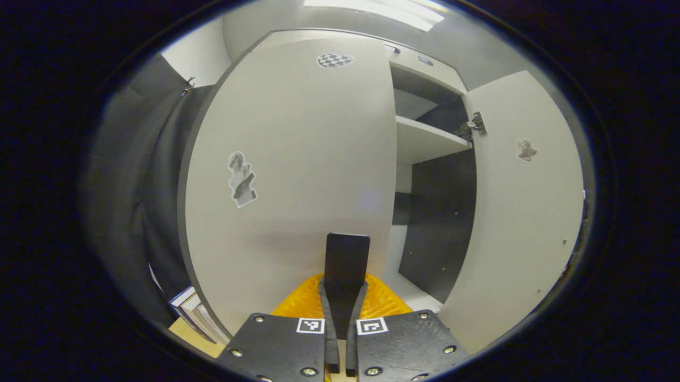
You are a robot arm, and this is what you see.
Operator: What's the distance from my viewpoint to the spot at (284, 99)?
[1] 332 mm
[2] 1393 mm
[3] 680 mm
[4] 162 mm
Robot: 4
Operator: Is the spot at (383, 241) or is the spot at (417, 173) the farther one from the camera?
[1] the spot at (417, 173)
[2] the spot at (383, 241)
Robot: 1
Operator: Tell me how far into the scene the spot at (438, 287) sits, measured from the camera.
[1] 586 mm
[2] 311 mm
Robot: 2
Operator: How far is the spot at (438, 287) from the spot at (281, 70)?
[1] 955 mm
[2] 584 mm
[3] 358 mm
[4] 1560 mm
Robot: 2
